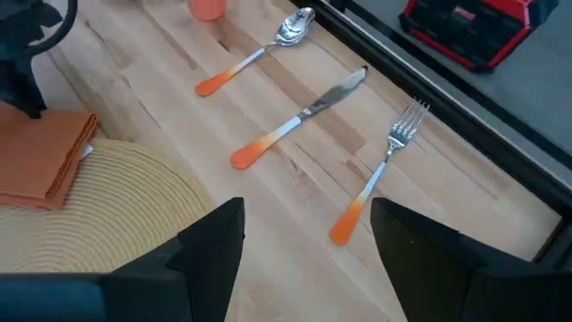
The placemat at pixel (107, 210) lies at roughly 31.4 centimetres from the camera.
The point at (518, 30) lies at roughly 120.0 centimetres from the camera.
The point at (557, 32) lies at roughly 160.5 centimetres from the camera.
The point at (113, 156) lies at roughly 34.1 centimetres from the camera.
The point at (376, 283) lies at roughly 29.5 centimetres from the camera.
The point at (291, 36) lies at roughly 41.2 centimetres from the camera.
